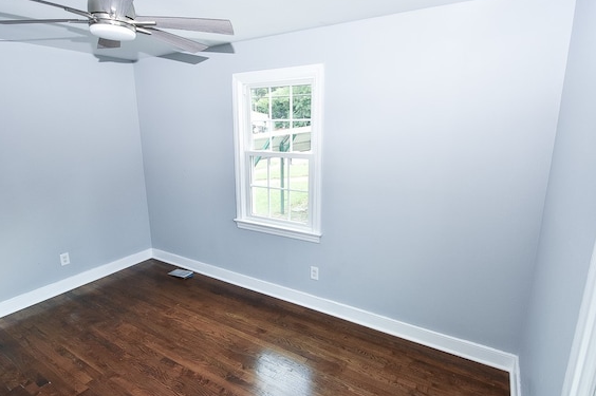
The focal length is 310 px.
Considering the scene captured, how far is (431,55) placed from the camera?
1.95 metres

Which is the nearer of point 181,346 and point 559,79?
point 559,79

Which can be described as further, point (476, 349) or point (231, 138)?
point (231, 138)

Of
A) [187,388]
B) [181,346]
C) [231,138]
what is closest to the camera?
[187,388]

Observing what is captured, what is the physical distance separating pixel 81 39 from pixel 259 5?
170cm

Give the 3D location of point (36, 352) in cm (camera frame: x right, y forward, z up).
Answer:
(-190, 228, -112)

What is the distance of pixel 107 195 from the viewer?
3334mm

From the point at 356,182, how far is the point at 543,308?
1.32 m

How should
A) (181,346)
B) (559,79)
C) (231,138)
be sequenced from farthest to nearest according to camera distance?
1. (231,138)
2. (181,346)
3. (559,79)

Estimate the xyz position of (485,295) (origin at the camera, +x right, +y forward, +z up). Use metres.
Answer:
(1.26, 2.08, -0.65)

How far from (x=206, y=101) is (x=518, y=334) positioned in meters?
3.11

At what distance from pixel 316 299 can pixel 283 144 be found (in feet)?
4.67

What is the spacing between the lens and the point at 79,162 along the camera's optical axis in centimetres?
307

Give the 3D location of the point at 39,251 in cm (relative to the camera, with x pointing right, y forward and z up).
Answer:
(-240, 290, -50)

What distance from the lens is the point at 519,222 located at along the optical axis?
6.21 ft

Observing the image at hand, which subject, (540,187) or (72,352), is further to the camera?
(72,352)

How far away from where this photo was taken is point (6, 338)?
2433 mm

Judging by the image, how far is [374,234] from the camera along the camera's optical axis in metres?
2.38

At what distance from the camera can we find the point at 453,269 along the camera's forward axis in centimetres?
214

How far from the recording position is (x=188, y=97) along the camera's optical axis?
307 centimetres

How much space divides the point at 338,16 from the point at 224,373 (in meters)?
2.51

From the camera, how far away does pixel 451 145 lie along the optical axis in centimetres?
199

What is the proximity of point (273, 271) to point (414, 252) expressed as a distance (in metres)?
1.36
